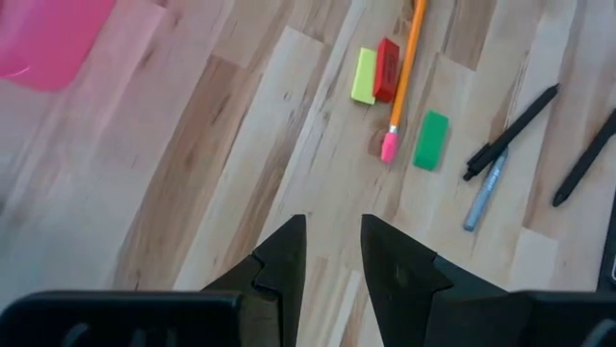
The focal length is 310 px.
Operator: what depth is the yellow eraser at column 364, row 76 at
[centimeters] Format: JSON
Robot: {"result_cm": 26.6}
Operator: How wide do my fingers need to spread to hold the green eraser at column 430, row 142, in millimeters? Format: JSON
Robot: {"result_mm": 25}
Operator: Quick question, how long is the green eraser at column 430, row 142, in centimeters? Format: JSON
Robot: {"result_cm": 5.1}
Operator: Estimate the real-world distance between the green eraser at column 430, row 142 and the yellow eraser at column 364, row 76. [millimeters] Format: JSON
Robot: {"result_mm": 81}
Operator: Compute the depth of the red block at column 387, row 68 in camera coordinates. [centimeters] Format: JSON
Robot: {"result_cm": 26.0}
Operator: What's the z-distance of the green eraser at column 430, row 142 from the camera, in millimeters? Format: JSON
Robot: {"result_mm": 270}
